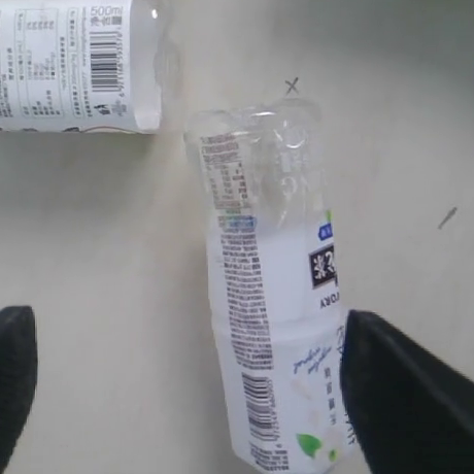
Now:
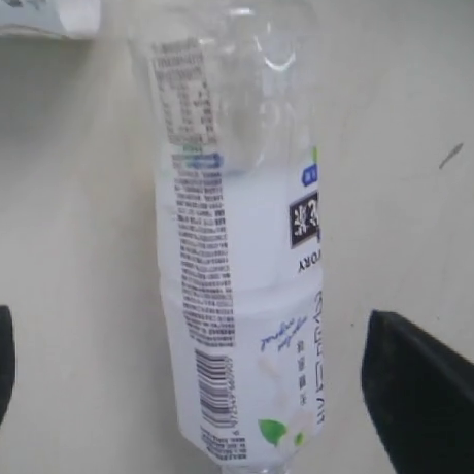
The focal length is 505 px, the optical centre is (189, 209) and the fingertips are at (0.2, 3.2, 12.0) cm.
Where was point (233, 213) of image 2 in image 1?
[265, 260]
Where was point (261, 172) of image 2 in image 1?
[285, 228]
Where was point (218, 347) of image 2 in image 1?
[260, 370]
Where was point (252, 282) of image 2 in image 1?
[284, 315]
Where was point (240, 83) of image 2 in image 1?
[266, 163]
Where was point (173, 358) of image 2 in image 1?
[225, 383]
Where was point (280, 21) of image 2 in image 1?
[294, 118]
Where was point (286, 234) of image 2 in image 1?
[308, 277]
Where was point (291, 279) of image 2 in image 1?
[314, 314]
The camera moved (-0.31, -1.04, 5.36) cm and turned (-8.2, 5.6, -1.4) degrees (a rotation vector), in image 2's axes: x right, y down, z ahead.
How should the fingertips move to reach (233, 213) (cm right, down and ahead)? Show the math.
Match in image 1: (265, 260)
Lens distortion: small
With the camera's turn undone = (265, 260) rotated by (8.2, -5.6, 1.4) degrees = (214, 189)
Shift in y = 189 - 213 = -24 px
Pixels from centre = 189 - 209 = -20 px
Depth = (focal length × move down - pixels from centre × move ahead) / shift = (505 × (-1.04) - (-20) × 5.36) / (-24) = (-525.2 - (-107.2)) / (-24) = -418 / (-24) = 17.4 cm
Right of the camera = (x - centre x) × depth / focal length = (233 - 189) × 17.4 / 505 = 1.5 cm
Down from the camera = (y - centre y) × depth / focal length = (213 - 209) × 17.4 / 505 = 0.1 cm
From the fingertips = (right, down, depth) - fingertips = (1.5, 0.1, 17.4) - (0.2, 3.2, 12.0) = (1.3, -3.1, 5.4) cm
If I closed now, would that point be between the fingertips? no
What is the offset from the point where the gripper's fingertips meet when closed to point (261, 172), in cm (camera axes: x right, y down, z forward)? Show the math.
Match in image 1: (285, 228)
Lens distortion: small
With the camera's turn undone = (285, 228) rotated by (8.2, -5.6, 1.4) degrees = (235, 157)
Shift in x = 235 - 261 = -26 px
Pixels from centre = 235 - 189 = 46 px
Depth = (focal length × move right - pixels from centre × move ahead) / shift = (505 × (-0.31) - 46 × 5.36) / (-26) = (-156.55 - 246.56) / (-26) = -403.11 / (-26) = 15.5 cm
Right of the camera = (x - centre x) × depth / focal length = (261 - 189) × 15.5 / 505 = 2.2 cm
Down from the camera = (y - centre y) × depth / focal length = (172 - 209) × 15.5 / 505 = -1.1 cm
From the fingertips = (right, down, depth) - fingertips = (2.2, -1.1, 15.5) - (0.2, 3.2, 12.0) = (2.0, -4.3, 3.5) cm
If I closed now, would that point be between the fingertips? no
